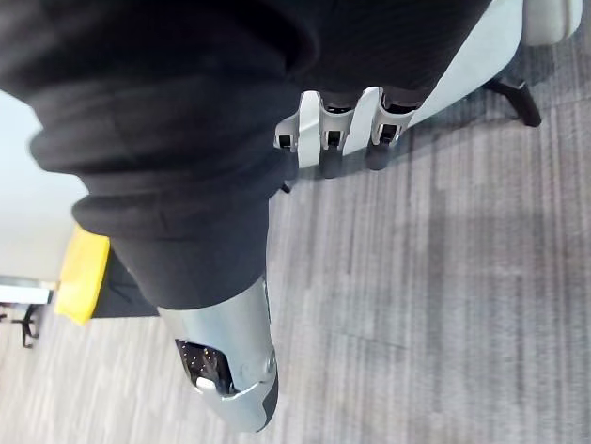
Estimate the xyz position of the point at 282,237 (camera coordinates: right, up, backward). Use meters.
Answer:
(-0.039, -0.046, -0.838)

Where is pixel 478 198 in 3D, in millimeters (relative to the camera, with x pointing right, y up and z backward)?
(337, 42, -535)

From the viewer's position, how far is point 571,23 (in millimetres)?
385

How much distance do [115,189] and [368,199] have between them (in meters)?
0.663

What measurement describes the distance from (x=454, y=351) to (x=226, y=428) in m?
0.669

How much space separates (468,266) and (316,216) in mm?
371

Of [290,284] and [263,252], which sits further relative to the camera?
[290,284]

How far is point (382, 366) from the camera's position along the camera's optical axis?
56.3 cm

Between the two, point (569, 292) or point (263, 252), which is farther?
point (569, 292)

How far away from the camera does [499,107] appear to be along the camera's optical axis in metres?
0.549

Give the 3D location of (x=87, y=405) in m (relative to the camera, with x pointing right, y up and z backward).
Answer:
(-1.124, -0.996, -1.462)

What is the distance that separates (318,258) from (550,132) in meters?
0.502

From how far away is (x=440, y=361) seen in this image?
0.504m

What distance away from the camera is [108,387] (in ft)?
4.453

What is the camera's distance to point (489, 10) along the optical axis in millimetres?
329

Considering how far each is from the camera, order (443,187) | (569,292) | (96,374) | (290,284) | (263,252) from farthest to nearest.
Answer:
(96,374)
(290,284)
(443,187)
(569,292)
(263,252)

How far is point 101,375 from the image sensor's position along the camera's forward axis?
1.442 m

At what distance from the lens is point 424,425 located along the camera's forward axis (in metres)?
0.492

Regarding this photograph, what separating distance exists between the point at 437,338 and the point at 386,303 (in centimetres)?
10.9

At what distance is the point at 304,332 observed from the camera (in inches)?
27.70

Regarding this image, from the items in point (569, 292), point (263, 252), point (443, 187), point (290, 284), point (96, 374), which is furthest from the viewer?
point (96, 374)
